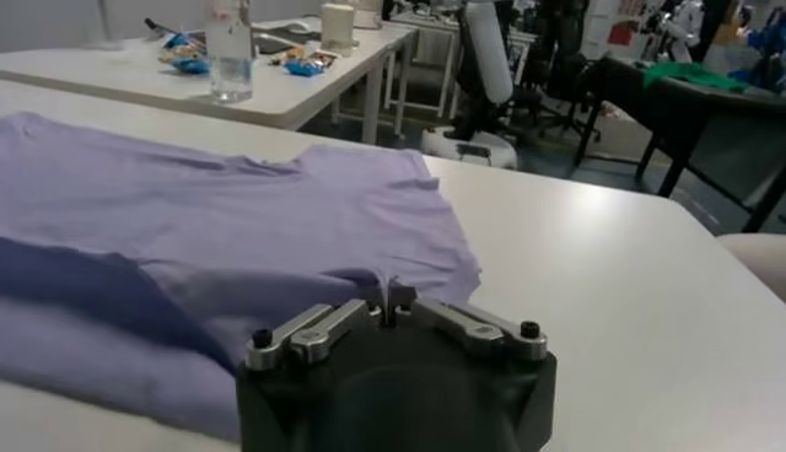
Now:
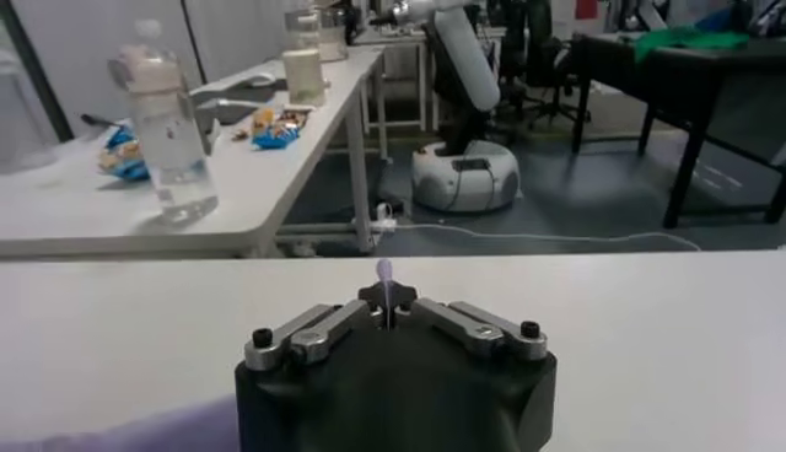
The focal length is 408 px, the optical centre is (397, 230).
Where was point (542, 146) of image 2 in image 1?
[546, 153]
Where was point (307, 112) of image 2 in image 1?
[334, 57]
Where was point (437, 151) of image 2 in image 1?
[446, 133]
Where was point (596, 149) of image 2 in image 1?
[596, 166]
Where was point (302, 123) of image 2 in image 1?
[328, 63]
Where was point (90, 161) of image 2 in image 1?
[151, 54]
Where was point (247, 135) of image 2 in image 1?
[280, 63]
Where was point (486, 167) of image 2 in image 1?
[487, 156]
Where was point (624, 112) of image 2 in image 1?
[633, 140]
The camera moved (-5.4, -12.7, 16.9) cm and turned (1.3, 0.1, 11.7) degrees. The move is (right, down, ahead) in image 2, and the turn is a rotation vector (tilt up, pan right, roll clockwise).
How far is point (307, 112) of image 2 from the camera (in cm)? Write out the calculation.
Match in image 1: (334, 57)
Lens distortion: small
Corrected for the turn = (334, 57) rotated by (-1.3, -0.1, -11.7) degrees = (301, 84)
Parallax in y = 84 - 112 = -28 px
Pixels from centre = 84 - 230 = -146 px
Depth = (focal length · move down - pixels from centre · move ahead) / parallax = (408 · (-12.7) - (-146) · 16.9) / (-28) = (-5181.6 - (-2467.4)) / (-28) = -2714.2 / (-28) = 96.9 cm
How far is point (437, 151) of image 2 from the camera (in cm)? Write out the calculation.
Match in image 1: (446, 133)
Lens distortion: small
Corrected for the turn = (446, 133) rotated by (-1.3, -0.1, -11.7) degrees = (425, 135)
Parallax in y = 135 - 151 = -16 px
Pixels from centre = 135 - 230 = -95 px
Depth = (focal length · move down - pixels from centre · move ahead) / parallax = (408 · (-12.7) - (-95) · 16.9) / (-16) = (-5181.6 - (-1605.5)) / (-16) = -3576.1 / (-16) = 223.5 cm
